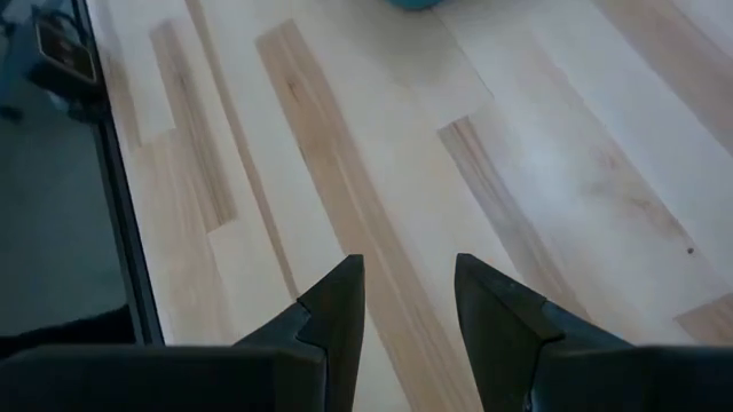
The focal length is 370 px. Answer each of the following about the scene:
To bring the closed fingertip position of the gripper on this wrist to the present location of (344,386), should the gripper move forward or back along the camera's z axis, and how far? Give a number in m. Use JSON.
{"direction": "back", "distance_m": 0.032}

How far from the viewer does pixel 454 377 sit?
0.207 meters

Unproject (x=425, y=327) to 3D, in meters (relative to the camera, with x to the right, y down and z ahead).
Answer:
(0.032, 0.069, 0.218)

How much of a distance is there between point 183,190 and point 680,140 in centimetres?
32.9

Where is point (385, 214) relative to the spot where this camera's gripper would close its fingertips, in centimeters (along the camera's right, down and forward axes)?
(-0.1, -1.6, 13.2)

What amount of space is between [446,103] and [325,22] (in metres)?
0.123

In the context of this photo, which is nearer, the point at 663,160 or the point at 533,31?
the point at 663,160

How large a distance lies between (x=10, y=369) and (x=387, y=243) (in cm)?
20.5

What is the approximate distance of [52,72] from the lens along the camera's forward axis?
0.953 feet

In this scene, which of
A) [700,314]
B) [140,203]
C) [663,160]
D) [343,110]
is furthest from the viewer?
[140,203]

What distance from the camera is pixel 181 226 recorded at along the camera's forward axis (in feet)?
0.906

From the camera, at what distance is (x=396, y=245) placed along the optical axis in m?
0.234

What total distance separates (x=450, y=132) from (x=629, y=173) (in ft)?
0.347

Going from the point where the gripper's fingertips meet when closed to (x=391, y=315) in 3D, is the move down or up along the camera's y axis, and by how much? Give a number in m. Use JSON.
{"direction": "down", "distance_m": 0.045}

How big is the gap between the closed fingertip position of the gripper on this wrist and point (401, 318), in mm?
122

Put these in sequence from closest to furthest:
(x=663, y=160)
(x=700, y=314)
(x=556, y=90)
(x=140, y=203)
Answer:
1. (x=700, y=314)
2. (x=663, y=160)
3. (x=556, y=90)
4. (x=140, y=203)

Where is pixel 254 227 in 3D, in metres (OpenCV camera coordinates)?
(-0.081, 0.012, 0.261)

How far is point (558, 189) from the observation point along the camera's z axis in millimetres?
220

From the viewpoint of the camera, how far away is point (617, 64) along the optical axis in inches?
9.07

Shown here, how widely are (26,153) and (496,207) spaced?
41.0cm

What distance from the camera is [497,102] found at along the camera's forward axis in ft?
0.797

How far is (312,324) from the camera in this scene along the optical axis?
0.066 m

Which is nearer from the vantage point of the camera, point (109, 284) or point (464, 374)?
point (464, 374)

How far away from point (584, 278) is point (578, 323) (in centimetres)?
16.2

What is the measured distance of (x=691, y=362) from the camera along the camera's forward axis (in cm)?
3.4

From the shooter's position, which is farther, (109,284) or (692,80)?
(109,284)

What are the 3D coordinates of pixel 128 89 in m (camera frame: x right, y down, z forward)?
(-0.213, -0.106, 0.325)
